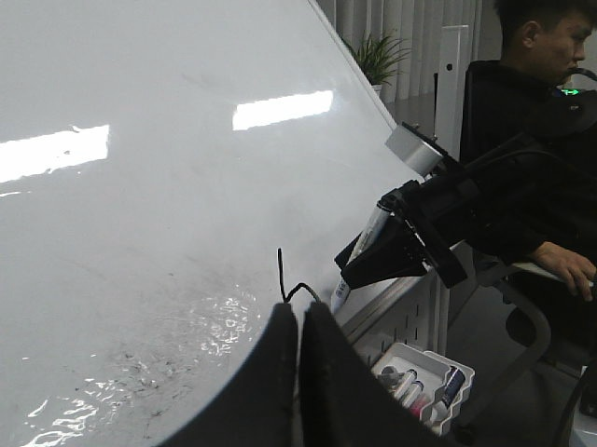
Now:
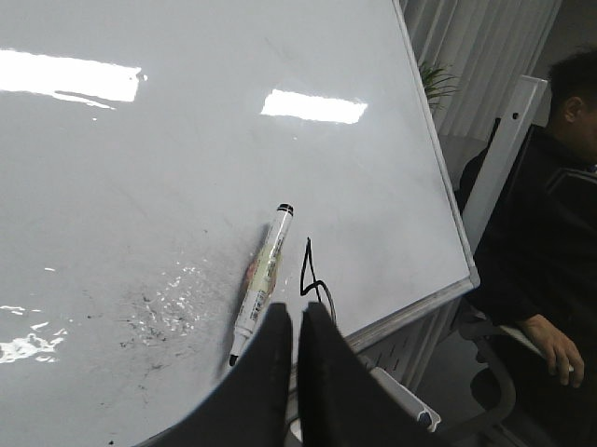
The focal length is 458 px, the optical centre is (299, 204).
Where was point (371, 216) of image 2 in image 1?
[338, 206]
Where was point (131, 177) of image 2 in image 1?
[82, 248]
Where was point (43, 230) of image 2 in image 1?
[9, 325]
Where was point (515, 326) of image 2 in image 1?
[527, 260]
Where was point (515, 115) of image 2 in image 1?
[449, 66]
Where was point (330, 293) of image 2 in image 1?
[314, 291]
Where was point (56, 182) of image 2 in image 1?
[10, 277]
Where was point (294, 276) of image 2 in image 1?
[273, 287]
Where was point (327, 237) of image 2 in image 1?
[298, 240]
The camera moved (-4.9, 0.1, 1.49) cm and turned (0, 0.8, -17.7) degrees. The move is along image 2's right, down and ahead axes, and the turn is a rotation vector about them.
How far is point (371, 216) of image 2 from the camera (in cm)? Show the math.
Same point in image 1: (338, 206)
Lens distortion: small
Without the rotation = (338, 206) rotated by (0, -0.8, 17.7) degrees = (329, 217)
Disparity in x = 329 - 371 = -42 px
Pixels from centre = 329 - 299 = 30 px
Depth = (focal length * move right - pixels from centre * move ahead) / disparity = (458 * (-4.9) - 30 * 1.49) / (-42) = (-2244.2 - 44.7) / (-42) = -2288.9 / (-42) = 54.5 cm
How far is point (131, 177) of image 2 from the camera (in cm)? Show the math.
Same point in image 1: (82, 248)
Lens distortion: small
Without the rotation = (82, 248) rotated by (0, -0.8, 17.7) degrees = (71, 179)
Disparity in x = 71 - 131 = -60 px
Pixels from centre = 71 - 299 = -228 px
Depth = (focal length * move right - pixels from centre * move ahead) / disparity = (458 * (-4.9) - (-228) * 1.49) / (-60) = (-2244.2 - (-339.72)) / (-60) = -1904.48 / (-60) = 31.7 cm
